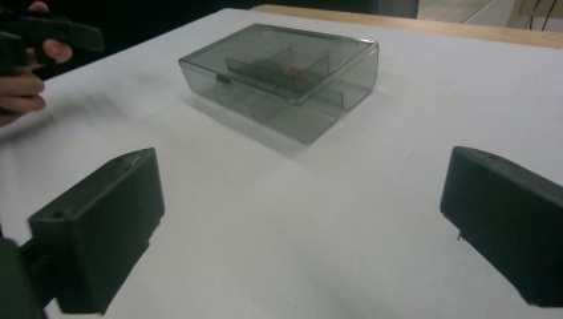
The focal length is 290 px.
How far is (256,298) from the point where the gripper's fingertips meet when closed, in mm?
90

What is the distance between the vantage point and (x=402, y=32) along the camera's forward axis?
0.402m

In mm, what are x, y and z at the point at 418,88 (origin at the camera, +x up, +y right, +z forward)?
(72, 141, 293)

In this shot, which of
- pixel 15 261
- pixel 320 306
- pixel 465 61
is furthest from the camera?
pixel 465 61

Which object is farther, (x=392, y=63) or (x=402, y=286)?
(x=392, y=63)

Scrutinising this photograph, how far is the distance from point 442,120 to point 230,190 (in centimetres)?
19.1

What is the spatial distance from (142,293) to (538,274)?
0.190 m

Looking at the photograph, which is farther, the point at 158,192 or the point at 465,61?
the point at 465,61

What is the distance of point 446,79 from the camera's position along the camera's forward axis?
0.973 feet

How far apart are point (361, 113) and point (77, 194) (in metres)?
0.252

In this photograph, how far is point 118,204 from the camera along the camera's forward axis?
68mm

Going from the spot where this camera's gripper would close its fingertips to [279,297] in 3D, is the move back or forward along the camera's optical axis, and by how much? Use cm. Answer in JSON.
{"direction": "forward", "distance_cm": 4.8}

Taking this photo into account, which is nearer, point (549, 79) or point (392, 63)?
point (549, 79)

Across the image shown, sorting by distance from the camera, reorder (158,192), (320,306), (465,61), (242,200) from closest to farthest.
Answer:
(158,192)
(320,306)
(242,200)
(465,61)

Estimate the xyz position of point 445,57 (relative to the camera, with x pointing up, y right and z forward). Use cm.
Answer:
(11.7, 19.0, 33.1)

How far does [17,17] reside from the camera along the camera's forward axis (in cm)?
30.0

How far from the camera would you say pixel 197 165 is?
0.259 m

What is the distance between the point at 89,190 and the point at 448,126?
10.19 inches

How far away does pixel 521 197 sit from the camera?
0.063m

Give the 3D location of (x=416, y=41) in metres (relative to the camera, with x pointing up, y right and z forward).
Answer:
(0.152, 0.175, 0.373)

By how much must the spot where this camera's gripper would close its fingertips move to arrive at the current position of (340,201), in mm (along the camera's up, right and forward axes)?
(-23, 33, 90)

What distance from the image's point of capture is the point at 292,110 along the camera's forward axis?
22.1 centimetres

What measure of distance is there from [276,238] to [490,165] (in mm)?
140

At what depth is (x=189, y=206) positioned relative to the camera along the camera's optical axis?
22.4 centimetres

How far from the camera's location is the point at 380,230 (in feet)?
0.592

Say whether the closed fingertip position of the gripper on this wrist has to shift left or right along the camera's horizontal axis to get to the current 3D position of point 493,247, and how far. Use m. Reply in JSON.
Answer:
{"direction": "right", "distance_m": 0.044}
